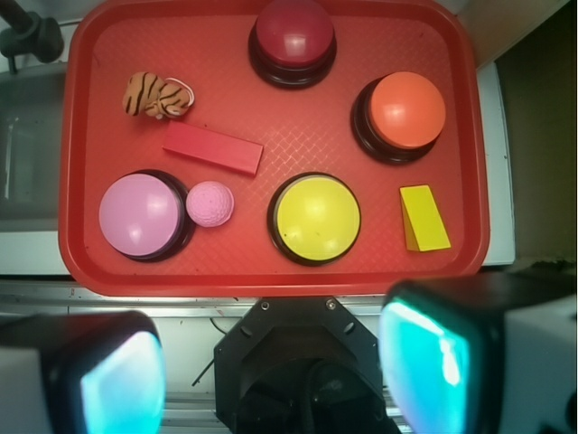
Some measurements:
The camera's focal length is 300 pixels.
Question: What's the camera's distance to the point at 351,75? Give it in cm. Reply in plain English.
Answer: In this image, the depth of the point at 351,75 is roughly 29 cm.

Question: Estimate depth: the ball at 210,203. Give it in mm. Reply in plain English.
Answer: In this image, the depth of the ball at 210,203 is roughly 244 mm.

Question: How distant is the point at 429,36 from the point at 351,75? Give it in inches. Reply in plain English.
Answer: The 3D distance between the point at 351,75 and the point at 429,36 comes to 4 in.

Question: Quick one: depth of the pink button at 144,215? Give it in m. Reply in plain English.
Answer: From the lens, the pink button at 144,215 is about 0.24 m away.

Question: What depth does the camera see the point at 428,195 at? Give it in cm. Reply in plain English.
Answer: From the lens, the point at 428,195 is about 28 cm away.

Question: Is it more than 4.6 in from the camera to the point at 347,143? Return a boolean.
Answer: True

